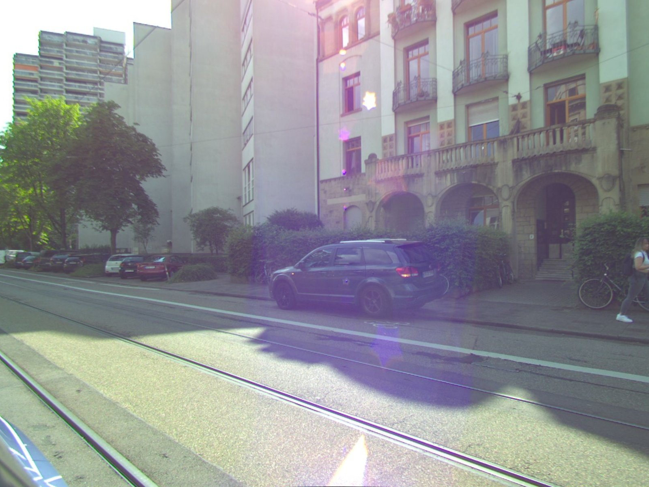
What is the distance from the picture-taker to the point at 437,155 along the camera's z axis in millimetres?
16114

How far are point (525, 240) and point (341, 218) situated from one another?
9.97 metres

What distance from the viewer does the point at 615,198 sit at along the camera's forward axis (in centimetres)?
1194

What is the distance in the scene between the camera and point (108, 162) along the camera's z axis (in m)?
28.7

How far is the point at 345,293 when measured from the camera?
360 inches

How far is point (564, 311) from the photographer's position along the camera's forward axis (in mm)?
8790

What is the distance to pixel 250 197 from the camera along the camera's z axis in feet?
116

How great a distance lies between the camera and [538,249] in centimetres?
1507

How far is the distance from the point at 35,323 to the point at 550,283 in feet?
48.5

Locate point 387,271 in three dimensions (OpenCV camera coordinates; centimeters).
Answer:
(134, 57, 845)

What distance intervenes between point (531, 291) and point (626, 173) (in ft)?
17.2

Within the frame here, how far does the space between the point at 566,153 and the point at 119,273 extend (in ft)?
77.3

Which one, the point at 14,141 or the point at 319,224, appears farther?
the point at 14,141

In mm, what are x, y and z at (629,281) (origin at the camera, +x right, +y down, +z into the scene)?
(5735, 699, 7370)

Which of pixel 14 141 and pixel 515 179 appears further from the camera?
pixel 14 141

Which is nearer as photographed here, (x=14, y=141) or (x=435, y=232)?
(x=435, y=232)

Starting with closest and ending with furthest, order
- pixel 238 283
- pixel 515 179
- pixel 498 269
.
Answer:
pixel 498 269, pixel 515 179, pixel 238 283

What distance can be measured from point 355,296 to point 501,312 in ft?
11.0

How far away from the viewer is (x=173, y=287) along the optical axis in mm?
18823

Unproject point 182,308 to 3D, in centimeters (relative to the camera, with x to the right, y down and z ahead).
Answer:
(-388, 172, 1129)

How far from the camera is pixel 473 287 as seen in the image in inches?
467

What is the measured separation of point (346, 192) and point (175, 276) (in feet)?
32.7

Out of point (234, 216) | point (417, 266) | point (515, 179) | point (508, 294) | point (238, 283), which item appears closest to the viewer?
point (417, 266)
